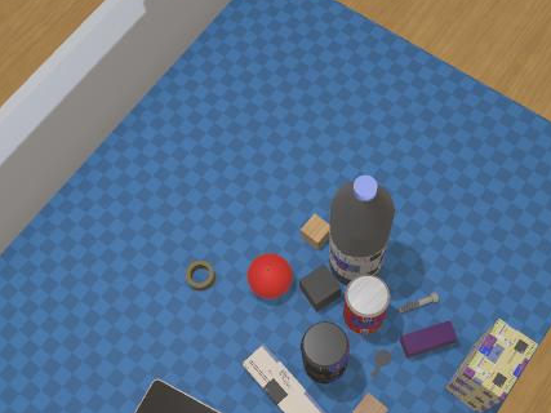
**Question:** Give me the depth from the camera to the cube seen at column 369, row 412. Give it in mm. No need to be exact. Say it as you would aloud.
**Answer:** One thousand fifty-five millimetres.

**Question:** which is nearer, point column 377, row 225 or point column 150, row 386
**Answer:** Point column 377, row 225.

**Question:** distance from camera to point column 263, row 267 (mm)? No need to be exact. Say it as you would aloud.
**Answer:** One thousand one hundred twenty-two millimetres.

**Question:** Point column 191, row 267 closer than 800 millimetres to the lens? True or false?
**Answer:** False.

